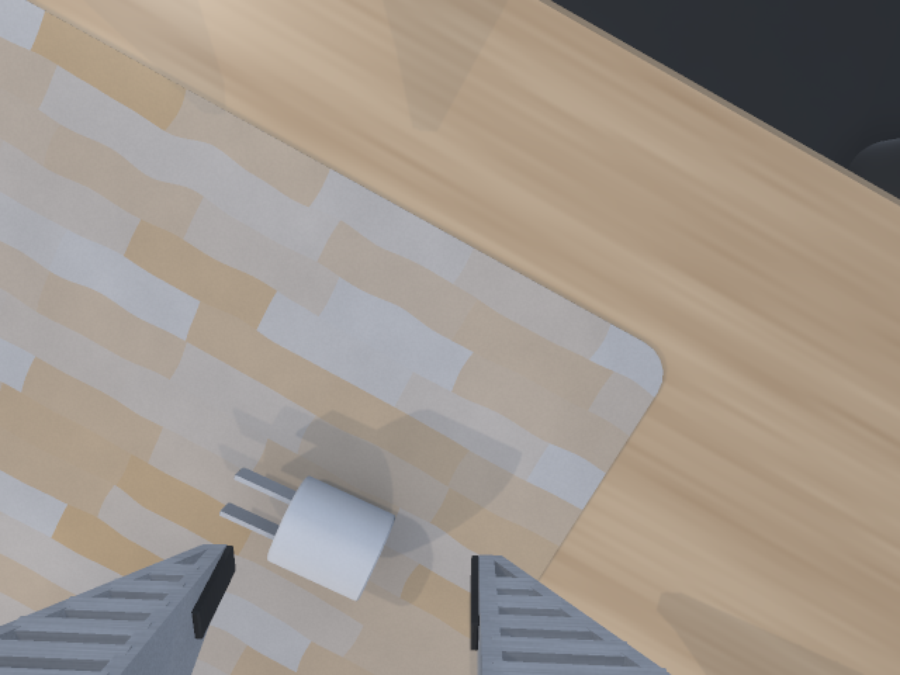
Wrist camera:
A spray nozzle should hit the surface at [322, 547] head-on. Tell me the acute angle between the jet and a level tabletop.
87 deg.

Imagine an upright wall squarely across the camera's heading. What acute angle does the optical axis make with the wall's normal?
78 deg.

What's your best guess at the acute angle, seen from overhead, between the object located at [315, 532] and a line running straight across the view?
24 deg.

